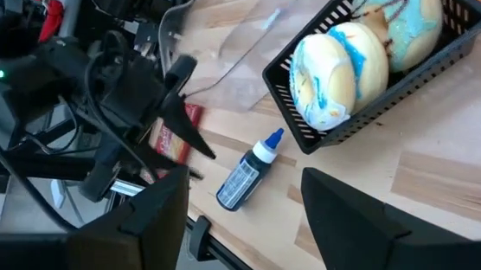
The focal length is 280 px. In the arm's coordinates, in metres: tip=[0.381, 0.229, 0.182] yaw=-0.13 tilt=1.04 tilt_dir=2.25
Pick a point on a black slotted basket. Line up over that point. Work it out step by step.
Black slotted basket: at (468, 16)
Spot straight below the gripper: (420, 195)
Error right in the picture ~ 0.060 m
Error up in the picture ~ 0.113 m
Picture right, in the arm's axes = (cos(yaw), sin(yaw)) = (cos(-0.13), sin(-0.13)) = (0.992, -0.130)
Picture up, in the arm's axes = (-sin(yaw), cos(yaw)) = (0.130, 0.992)
Move = error right * picture right + error up * picture up = 0.060 * (0.992, -0.130) + 0.113 * (0.130, 0.992) = (0.074, 0.104) m
Target = tip + move = (0.381, 0.229) + (0.074, 0.104) = (0.455, 0.333) m
Length of the move = sqrt(0.074**2 + 0.104**2) = 0.128 m
Lined up before the move (within 0.02 m)? 0.128 >= 0.02, so no
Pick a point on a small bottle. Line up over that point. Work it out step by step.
Small bottle: at (246, 176)
Spot straight below the gripper: (420, 195)
Error right in the picture ~ -0.166 m
Error up in the picture ~ 0.027 m
Picture right, in the arm's axes = (cos(yaw), sin(yaw)) = (cos(-0.13), sin(-0.13)) = (0.992, -0.130)
Picture up, in the arm's axes = (-sin(yaw), cos(yaw)) = (0.130, 0.992)
Move = error right * picture right + error up * picture up = -0.166 * (0.992, -0.130) + 0.027 * (0.130, 0.992) = (-0.161, 0.048) m
Target = tip + move = (0.381, 0.229) + (-0.161, 0.048) = (0.220, 0.277) m
Length of the move = sqrt((-0.161)**2 + 0.048**2) = 0.168 m
Lined up before the move (within 0.02 m)? 0.168 >= 0.02, so no
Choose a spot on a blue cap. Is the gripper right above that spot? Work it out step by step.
Blue cap: at (272, 141)
Spot straight below the gripper: (420, 195)
Error right in the picture ~ -0.129 m
Error up in the picture ~ 0.065 m
Picture right, in the arm's axes = (cos(yaw), sin(yaw)) = (cos(-0.13), sin(-0.13)) = (0.992, -0.130)
Picture up, in the arm's axes = (-sin(yaw), cos(yaw)) = (0.130, 0.992)
Move = error right * picture right + error up * picture up = -0.129 * (0.992, -0.130) + 0.065 * (0.130, 0.992) = (-0.120, 0.081) m
Target = tip + move = (0.381, 0.229) + (-0.120, 0.081) = (0.261, 0.310) m
Length of the move = sqrt((-0.120)**2 + 0.081**2) = 0.145 m
Lined up (within 0.02 m)? 0.145 >= 0.02, so no
